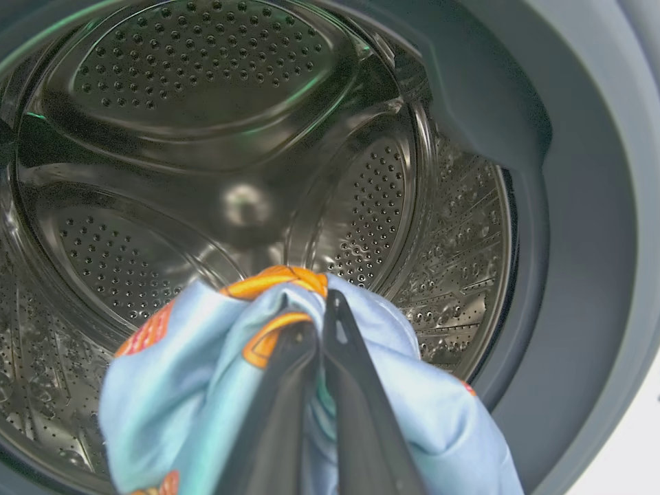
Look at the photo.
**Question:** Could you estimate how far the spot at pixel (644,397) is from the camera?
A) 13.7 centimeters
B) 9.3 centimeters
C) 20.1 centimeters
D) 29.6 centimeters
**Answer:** A

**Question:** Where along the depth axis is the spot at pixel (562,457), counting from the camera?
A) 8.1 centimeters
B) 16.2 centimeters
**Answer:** B

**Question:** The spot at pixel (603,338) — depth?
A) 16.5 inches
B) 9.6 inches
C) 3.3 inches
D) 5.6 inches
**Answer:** D

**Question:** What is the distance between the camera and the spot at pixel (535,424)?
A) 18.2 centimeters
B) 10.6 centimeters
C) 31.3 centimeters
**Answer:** A

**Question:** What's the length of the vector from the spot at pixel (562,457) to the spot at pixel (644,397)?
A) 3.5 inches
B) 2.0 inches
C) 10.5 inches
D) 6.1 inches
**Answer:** B

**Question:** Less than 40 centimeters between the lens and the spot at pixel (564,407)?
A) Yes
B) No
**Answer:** A

